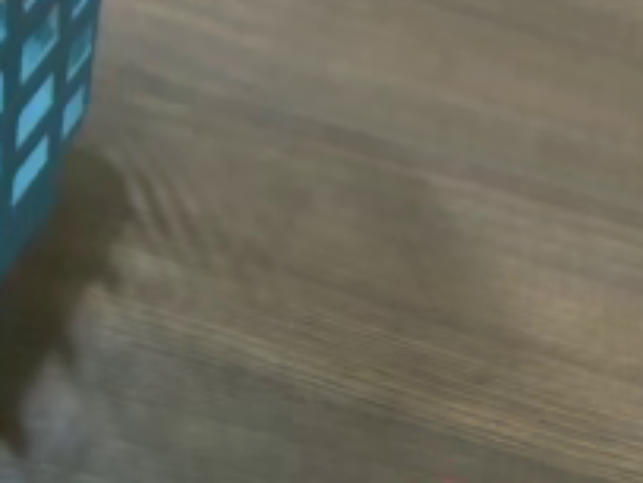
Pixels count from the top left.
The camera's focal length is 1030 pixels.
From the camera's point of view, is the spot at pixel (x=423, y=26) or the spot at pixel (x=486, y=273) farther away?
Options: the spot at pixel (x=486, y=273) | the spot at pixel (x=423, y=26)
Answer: the spot at pixel (x=423, y=26)
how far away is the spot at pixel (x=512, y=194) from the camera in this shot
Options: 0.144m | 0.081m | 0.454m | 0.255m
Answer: 0.454m
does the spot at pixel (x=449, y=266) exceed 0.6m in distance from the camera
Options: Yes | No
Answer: No
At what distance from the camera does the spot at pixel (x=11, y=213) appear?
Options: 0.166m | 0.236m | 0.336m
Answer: 0.336m
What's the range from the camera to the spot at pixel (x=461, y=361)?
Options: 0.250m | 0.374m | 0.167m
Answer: 0.374m
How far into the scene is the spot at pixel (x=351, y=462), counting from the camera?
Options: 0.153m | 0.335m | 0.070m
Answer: 0.335m
